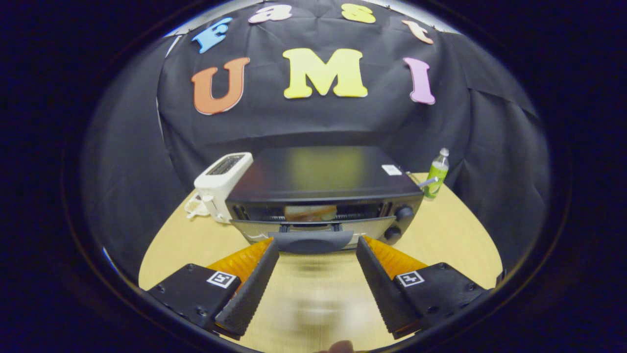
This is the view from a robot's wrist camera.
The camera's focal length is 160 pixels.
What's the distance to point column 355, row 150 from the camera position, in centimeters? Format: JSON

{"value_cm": 39.3}

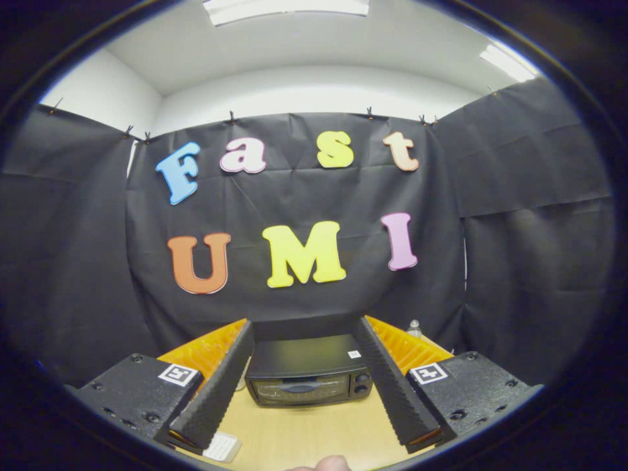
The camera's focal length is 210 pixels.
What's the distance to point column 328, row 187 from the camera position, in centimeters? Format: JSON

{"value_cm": 103.7}

